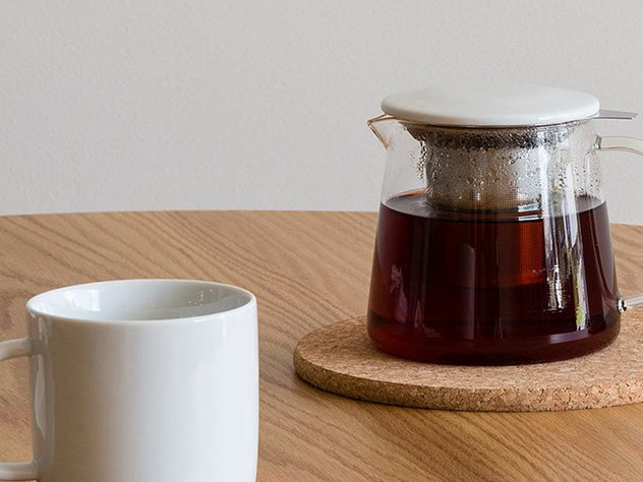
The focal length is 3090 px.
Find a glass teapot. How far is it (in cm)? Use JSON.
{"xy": [502, 227], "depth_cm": 137.2}
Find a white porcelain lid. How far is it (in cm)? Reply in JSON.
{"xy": [490, 105], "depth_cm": 136.9}
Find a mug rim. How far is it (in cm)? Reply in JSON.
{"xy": [147, 317], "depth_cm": 123.9}
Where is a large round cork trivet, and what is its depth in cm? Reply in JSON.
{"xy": [526, 389], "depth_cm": 134.4}
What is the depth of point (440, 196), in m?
1.379
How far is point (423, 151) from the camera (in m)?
1.392
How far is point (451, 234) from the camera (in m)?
1.374
